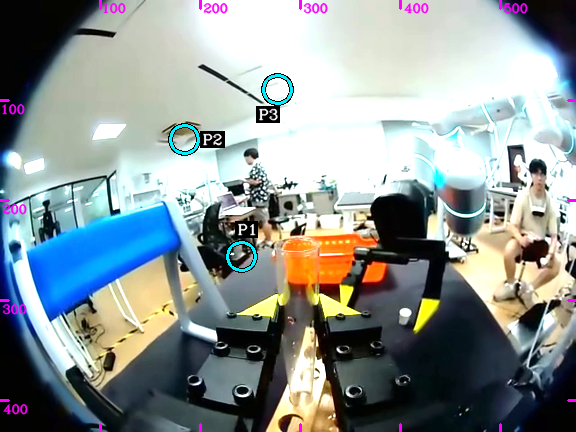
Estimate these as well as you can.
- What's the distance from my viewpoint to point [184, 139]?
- ~3.76 m
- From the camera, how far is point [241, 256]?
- ~2.58 m
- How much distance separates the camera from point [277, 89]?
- ~2.59 m
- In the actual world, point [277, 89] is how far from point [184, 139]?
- ~2.74 m
